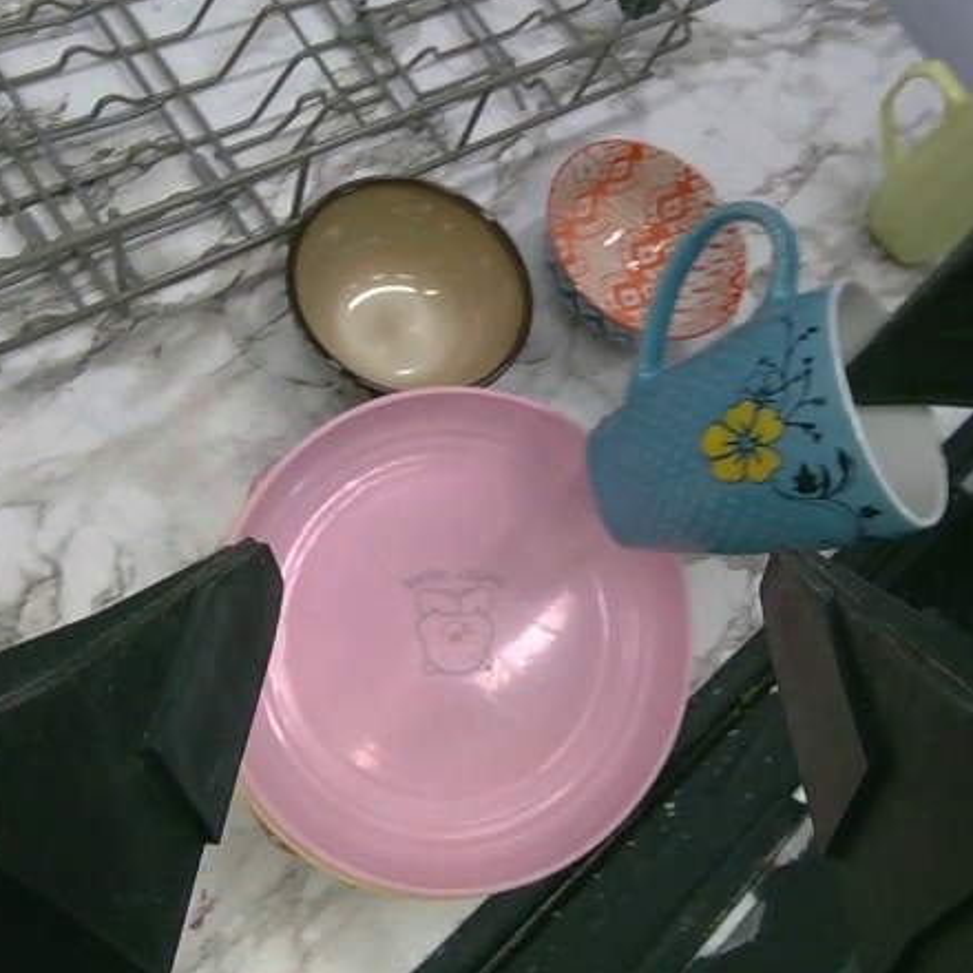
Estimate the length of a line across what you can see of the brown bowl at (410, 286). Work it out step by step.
Real size ≈ 10.9 cm
Edge pixels: (291, 292), (526, 273)
Size in the image = √((526 − 291)² + (292 − 273)²) = 236 px
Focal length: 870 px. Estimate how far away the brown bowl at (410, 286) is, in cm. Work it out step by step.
Distance = focal length × real size / size in the image = 870 × 10.9 / 236 = 40.2 cm
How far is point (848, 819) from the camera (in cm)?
11.4
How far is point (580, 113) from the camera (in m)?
0.538
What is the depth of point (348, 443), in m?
0.352
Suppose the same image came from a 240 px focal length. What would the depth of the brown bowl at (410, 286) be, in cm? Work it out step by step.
Distance = focal length × real size / size in the image = 240 × 10.9 / 236 = 11.1 cm
